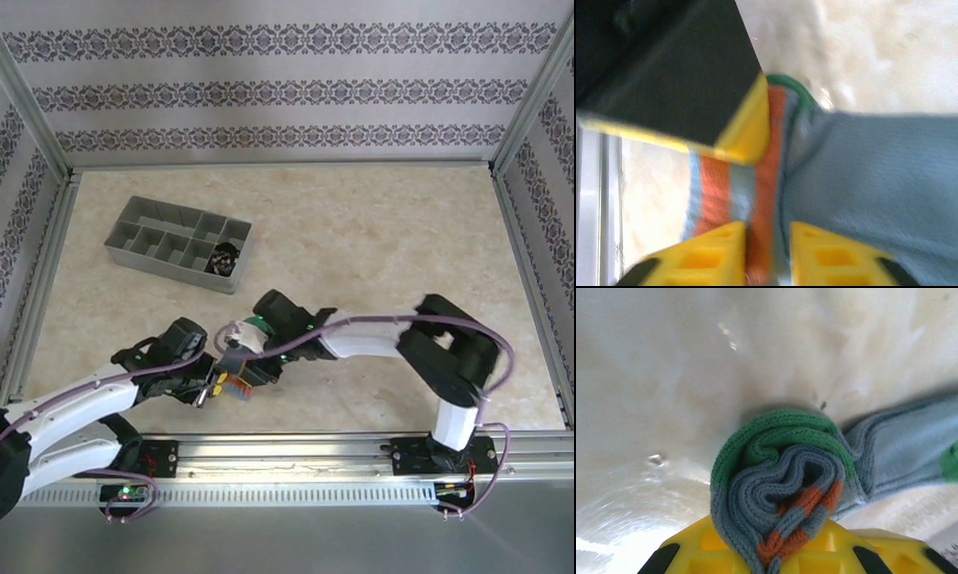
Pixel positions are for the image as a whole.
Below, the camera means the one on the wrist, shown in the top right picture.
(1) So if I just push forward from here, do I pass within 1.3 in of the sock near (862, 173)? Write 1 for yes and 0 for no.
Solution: 0
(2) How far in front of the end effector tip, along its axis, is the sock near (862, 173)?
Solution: That'd be 1.9 cm.
